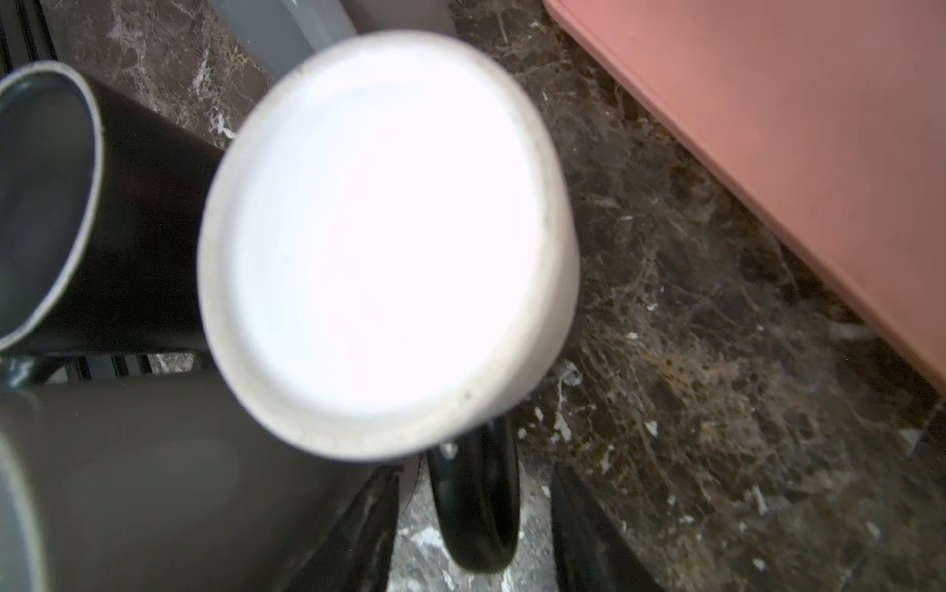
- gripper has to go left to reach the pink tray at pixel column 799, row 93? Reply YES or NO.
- NO.
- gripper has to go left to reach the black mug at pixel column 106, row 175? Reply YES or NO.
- YES.
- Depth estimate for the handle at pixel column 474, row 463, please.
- 8.2 cm.
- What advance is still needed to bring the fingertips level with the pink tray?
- 8.4 cm.
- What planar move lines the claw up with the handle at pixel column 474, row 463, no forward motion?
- Right by 0.1 cm / up by 1.5 cm.
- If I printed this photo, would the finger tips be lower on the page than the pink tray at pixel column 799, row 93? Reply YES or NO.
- YES.
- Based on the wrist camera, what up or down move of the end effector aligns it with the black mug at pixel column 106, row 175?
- Up by 7.5 cm.
